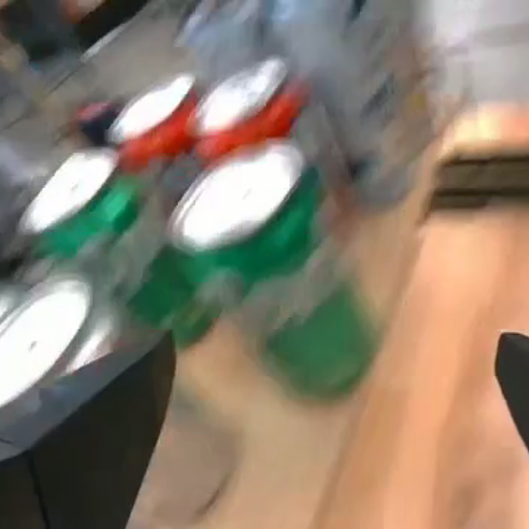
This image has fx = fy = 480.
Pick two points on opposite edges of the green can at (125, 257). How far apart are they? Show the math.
Actual span ≈ 13.0 cm
Opposite edges: (53, 175), (196, 339)
Span in the image = √((196 - 53)² + (339 - 175)²) = 218 px
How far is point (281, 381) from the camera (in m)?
0.275
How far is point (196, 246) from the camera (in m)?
0.185
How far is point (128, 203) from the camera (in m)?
0.261
